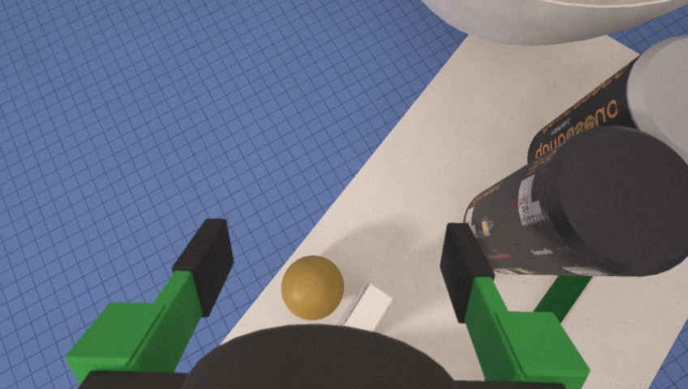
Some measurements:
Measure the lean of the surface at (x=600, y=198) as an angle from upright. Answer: 90 degrees
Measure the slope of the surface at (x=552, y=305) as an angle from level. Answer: 0 degrees
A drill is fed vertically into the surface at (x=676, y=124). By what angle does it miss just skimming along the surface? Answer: 90 degrees
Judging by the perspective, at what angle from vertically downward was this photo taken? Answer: 13 degrees
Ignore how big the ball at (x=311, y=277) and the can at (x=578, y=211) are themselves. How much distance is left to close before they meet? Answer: 9.4cm
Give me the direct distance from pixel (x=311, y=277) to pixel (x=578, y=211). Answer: 14.6cm
